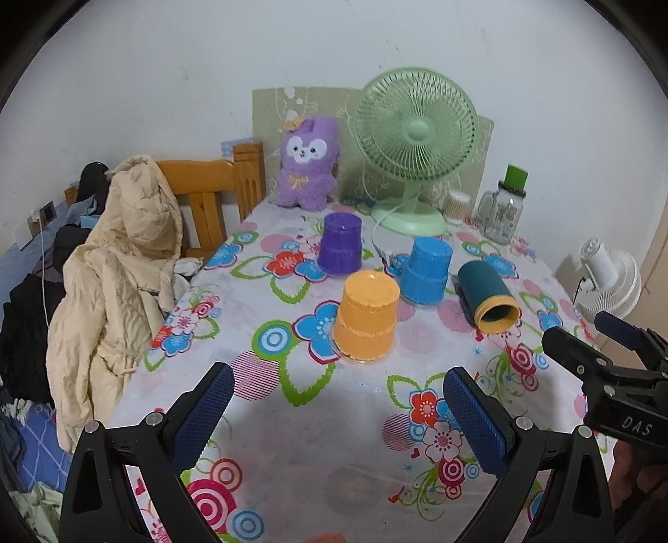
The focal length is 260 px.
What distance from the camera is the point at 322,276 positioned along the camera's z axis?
14.81 inches

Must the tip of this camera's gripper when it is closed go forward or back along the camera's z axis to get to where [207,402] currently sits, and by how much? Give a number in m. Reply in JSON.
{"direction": "back", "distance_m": 0.048}

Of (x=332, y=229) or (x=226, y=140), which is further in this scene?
(x=226, y=140)

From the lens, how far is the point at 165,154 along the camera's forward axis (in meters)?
0.55

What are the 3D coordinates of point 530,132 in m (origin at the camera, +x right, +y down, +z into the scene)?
(0.517, -0.424, 0.435)

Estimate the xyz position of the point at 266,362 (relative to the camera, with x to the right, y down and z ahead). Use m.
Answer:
(-0.075, 0.075, 0.259)

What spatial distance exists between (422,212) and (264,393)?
492 mm

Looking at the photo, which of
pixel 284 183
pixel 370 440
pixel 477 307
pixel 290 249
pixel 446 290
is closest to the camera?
pixel 370 440

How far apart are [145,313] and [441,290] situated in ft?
1.68

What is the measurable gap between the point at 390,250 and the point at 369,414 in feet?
0.87

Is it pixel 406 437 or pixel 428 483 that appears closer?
pixel 428 483

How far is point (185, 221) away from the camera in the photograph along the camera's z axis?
683mm

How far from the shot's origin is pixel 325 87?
0.46 m

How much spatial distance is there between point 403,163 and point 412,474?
43.1cm

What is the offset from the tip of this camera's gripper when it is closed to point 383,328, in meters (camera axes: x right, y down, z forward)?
(0.044, 0.000, 0.107)

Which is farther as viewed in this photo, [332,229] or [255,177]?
[255,177]

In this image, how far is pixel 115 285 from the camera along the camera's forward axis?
1.052 feet

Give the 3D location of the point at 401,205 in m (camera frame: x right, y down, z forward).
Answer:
(0.137, -0.183, 0.512)

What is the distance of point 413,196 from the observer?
1.654 ft

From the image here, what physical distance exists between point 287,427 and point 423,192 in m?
0.61

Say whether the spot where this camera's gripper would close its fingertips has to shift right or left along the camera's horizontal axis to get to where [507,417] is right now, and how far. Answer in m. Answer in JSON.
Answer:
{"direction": "right", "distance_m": 0.060}

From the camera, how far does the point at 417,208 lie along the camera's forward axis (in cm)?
55.9

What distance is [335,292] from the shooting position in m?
0.35

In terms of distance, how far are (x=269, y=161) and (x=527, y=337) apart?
66.8 centimetres

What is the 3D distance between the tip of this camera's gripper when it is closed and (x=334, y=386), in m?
0.13

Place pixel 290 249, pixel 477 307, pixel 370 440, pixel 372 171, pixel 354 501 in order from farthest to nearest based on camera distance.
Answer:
1. pixel 372 171
2. pixel 290 249
3. pixel 477 307
4. pixel 370 440
5. pixel 354 501

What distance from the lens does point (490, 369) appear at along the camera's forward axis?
26.0 cm
